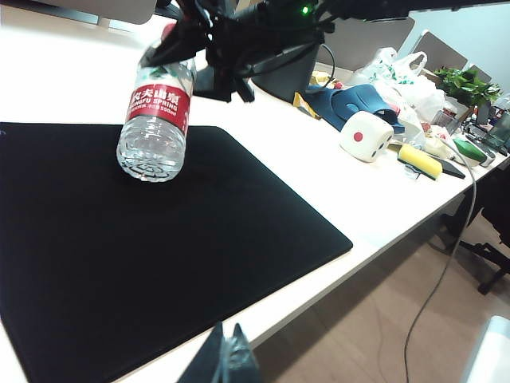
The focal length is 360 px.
[request] If the hand keeps moving straight where it points, how far until the fingertips are level with the plastic bottle at <151, 148> in cm?
[reply] 25.5 cm.
[request] I need to line up with the plastic bottle at <151, 148>. How far sideways in cm?
[reply] Left 9.8 cm.
